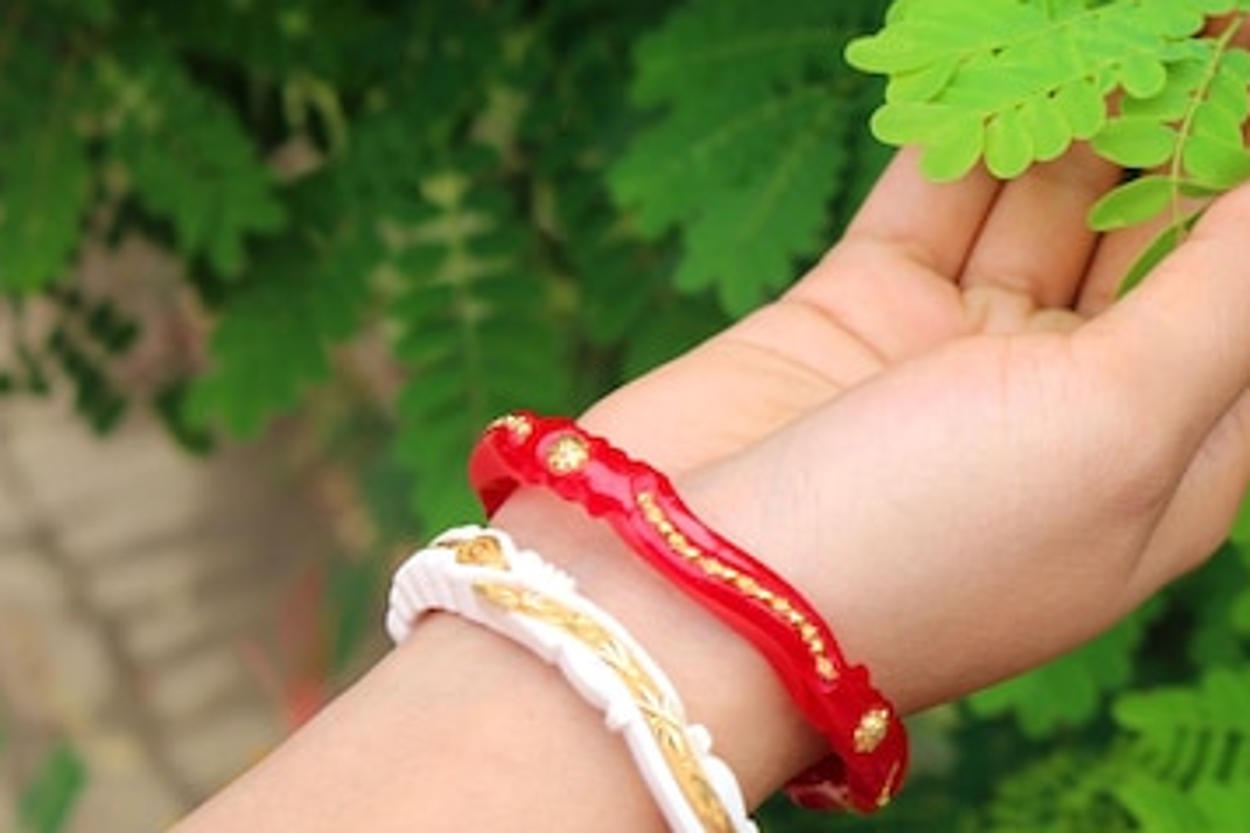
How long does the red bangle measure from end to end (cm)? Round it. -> Maybe 7 centimeters.
